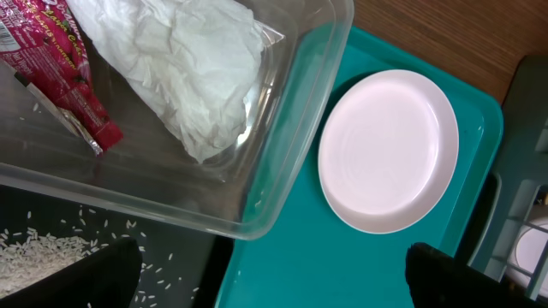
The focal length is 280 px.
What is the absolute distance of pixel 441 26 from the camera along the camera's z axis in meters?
0.331

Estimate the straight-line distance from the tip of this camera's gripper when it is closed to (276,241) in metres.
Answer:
0.227

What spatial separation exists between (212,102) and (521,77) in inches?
15.95

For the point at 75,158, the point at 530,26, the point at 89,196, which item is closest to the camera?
the point at 89,196

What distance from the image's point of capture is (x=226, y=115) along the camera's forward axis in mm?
243

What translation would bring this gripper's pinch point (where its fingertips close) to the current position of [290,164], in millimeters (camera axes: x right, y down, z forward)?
(12, -27, 97)

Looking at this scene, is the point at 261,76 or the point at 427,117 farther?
the point at 427,117

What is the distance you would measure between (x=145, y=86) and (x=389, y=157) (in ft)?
0.895

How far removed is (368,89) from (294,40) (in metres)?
0.099

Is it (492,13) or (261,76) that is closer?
(261,76)

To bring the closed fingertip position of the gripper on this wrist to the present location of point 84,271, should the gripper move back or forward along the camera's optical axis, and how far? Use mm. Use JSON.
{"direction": "back", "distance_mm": 27}

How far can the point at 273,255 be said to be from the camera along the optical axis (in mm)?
314

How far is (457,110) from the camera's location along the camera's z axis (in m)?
0.354

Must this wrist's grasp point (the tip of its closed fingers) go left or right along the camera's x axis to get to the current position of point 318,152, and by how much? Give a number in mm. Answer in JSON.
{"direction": "right", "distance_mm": 47}

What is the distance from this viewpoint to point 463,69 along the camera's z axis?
0.351 metres

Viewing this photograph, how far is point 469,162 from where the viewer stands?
0.375 m

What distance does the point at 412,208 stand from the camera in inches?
13.89

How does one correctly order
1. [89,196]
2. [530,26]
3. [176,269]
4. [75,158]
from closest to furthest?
[89,196]
[75,158]
[176,269]
[530,26]

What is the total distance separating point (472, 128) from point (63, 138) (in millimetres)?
463

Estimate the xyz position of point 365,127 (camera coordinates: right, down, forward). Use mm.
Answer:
(103, -31, 319)

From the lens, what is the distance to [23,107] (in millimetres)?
225

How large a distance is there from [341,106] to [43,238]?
1.022 ft

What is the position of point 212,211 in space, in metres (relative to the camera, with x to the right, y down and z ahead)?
(-0.064, 0.058, 0.285)

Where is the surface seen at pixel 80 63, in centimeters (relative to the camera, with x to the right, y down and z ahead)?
(-14.7, -6.9, 20.8)

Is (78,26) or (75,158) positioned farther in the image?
(75,158)

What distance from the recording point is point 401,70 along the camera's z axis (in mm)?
302

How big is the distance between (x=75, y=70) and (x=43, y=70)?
1.9 centimetres
